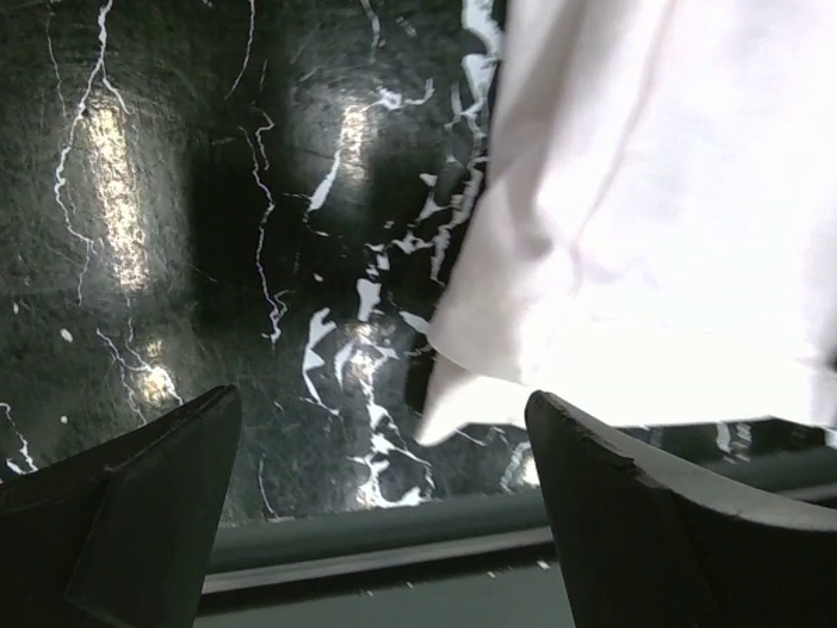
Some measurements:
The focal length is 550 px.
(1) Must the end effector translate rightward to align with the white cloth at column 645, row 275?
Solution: Yes
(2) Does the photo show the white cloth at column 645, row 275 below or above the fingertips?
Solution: Above
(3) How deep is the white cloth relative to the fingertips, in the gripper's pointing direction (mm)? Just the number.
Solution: 52
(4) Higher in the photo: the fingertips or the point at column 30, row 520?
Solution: The fingertips
